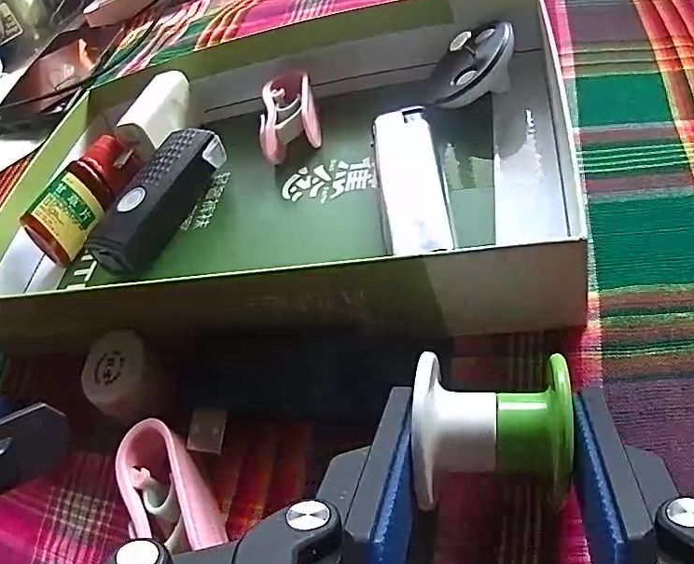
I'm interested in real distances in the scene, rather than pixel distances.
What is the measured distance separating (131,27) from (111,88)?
0.770 ft

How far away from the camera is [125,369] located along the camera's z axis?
0.547ft

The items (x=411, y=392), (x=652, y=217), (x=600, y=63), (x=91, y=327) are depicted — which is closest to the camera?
(x=411, y=392)

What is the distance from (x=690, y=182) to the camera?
0.159 m

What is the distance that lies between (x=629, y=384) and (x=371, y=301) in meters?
0.068

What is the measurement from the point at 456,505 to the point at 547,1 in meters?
0.254

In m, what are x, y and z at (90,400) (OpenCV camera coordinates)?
(-0.082, 0.036, 0.165)

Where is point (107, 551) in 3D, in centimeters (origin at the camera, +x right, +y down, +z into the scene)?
(-7.7, 8.0, 15.1)

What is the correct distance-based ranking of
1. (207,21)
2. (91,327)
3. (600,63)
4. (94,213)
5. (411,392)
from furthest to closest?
1. (207,21)
2. (94,213)
3. (600,63)
4. (91,327)
5. (411,392)

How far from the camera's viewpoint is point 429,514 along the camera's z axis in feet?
0.421

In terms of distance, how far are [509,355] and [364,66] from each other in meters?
0.156

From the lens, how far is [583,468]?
0.090m

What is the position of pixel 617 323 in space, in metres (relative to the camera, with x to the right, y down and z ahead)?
(0.071, 0.012, 0.139)

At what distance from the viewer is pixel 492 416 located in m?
0.104

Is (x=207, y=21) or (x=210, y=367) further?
(x=207, y=21)

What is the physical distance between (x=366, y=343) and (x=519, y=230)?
59mm

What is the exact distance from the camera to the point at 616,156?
17.8cm

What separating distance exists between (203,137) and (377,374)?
0.130 m

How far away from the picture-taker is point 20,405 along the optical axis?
0.188 metres

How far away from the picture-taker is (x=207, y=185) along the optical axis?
0.241 metres

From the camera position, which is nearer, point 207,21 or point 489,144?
point 489,144

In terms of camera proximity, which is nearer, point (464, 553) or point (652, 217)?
point (464, 553)

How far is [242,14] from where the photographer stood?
36.3 cm
